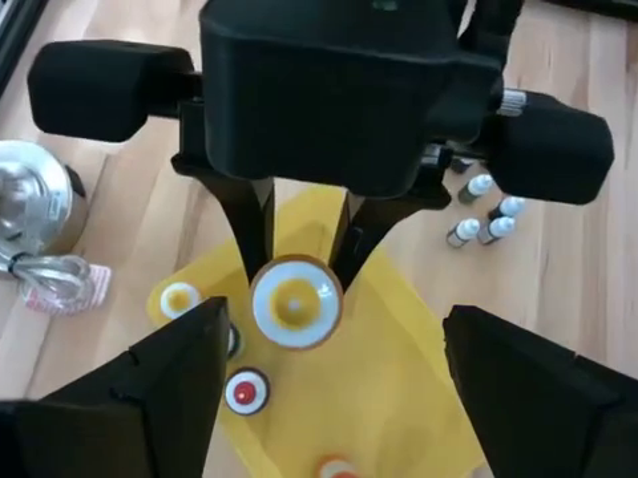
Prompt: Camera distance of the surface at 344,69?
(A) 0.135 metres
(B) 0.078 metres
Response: B

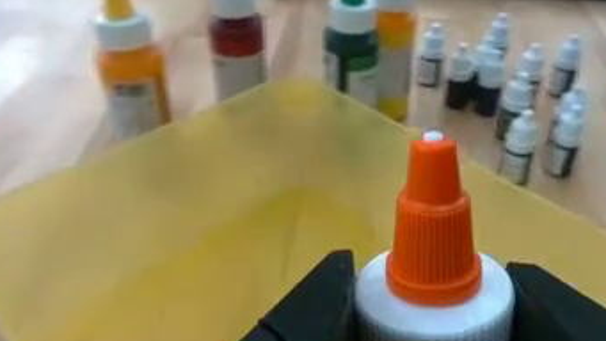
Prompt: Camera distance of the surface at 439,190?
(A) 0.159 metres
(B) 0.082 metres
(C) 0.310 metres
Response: B

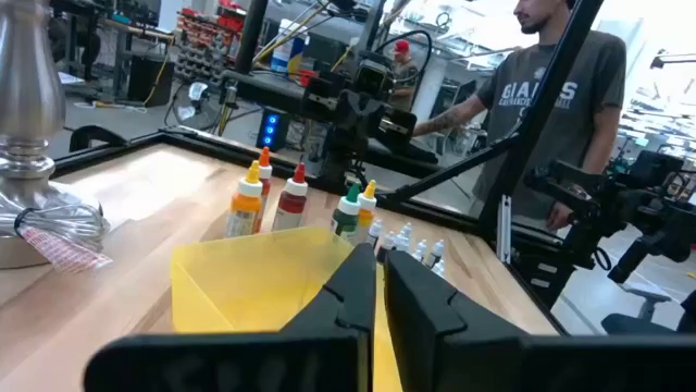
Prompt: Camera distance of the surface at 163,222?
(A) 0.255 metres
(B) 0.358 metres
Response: B

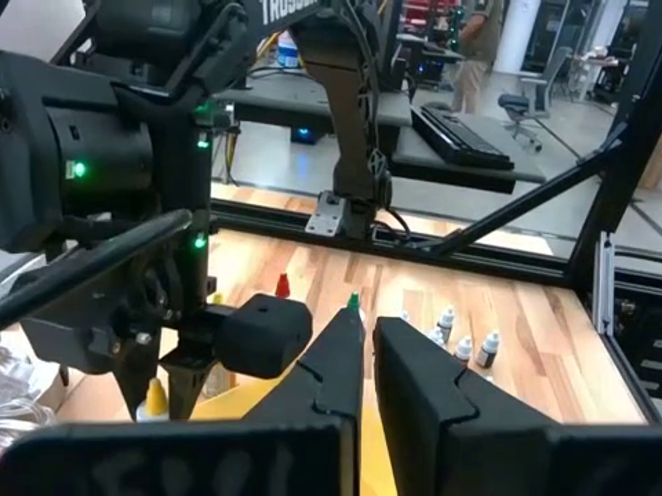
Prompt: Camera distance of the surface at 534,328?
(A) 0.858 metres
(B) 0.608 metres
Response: B

